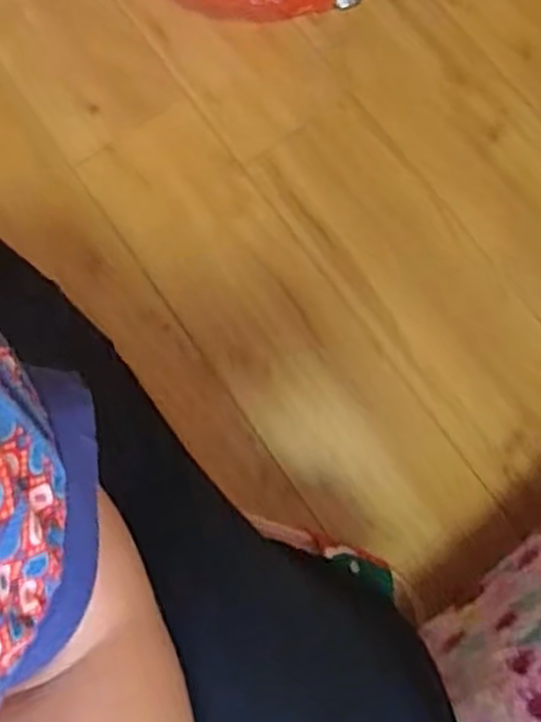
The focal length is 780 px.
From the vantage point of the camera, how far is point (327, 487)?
2.837 feet

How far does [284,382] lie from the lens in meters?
0.87

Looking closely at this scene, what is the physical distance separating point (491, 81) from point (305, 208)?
27.8cm

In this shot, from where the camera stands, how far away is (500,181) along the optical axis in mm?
917

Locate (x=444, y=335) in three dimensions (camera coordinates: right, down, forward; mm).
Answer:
(192, -38, 890)

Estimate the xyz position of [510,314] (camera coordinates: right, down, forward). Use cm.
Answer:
(27.0, -6.4, 90.7)

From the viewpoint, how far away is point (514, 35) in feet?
2.98

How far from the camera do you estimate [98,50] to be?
89.0 cm

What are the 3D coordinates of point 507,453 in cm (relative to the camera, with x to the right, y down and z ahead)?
(24.5, 8.4, 86.8)

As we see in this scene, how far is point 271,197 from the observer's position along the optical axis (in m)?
0.88

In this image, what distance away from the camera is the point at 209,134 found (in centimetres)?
87.4

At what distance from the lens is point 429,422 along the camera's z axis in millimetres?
868

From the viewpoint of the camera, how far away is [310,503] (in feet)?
2.83
